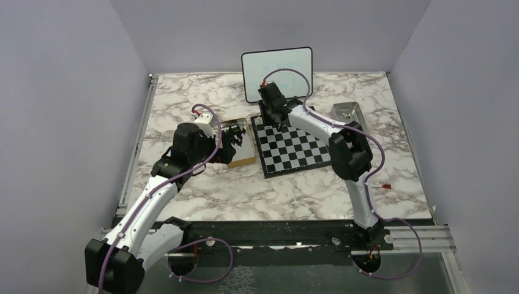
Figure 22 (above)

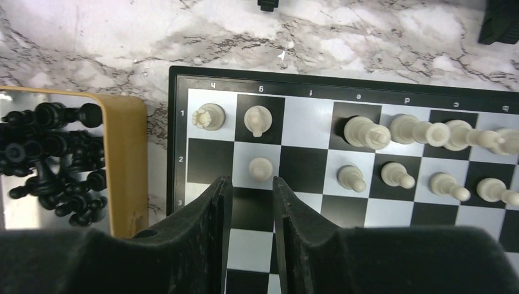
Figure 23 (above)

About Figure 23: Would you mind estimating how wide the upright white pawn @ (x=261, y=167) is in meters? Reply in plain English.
Edge to edge, the upright white pawn @ (x=261, y=167) spans 0.016 meters.
